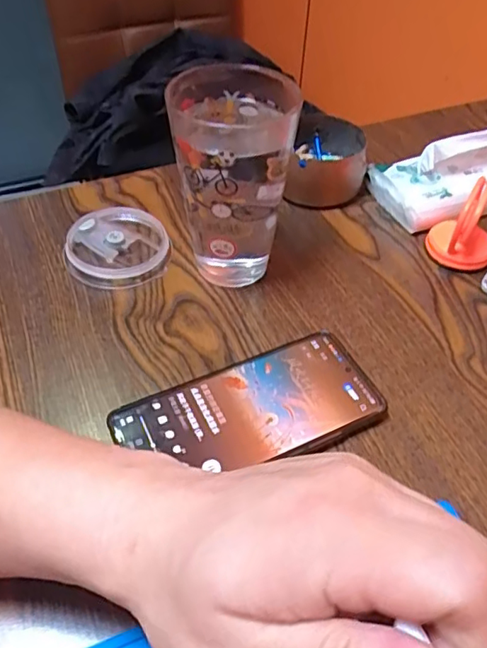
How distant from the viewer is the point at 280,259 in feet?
1.54

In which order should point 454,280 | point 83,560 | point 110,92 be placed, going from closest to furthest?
1. point 83,560
2. point 454,280
3. point 110,92

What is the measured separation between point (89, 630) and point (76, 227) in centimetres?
30.2

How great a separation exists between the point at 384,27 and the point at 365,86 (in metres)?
0.14

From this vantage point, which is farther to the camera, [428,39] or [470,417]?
[428,39]

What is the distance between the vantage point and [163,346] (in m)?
0.40

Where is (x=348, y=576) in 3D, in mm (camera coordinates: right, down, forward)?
(29, 69, 154)

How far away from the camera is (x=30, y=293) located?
1.425 ft

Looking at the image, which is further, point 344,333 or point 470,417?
point 344,333

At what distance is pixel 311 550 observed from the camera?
0.525 feet

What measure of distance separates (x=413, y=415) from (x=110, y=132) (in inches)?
32.96

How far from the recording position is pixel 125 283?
1.435 feet

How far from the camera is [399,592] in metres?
0.15

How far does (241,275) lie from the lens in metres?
0.45

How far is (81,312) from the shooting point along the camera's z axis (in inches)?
16.52

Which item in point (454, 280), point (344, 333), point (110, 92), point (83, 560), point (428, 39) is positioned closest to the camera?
point (83, 560)

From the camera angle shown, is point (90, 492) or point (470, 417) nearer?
point (90, 492)

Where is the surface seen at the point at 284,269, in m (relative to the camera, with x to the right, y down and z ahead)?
(0.033, -0.045, 0.458)

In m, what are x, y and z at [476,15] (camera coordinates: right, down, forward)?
(0.539, -0.715, 1.281)

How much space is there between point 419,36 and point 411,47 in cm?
2.8

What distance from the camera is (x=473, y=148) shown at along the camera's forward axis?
49.2 centimetres

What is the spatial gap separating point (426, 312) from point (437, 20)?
1.12 meters

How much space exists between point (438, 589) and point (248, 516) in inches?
2.31
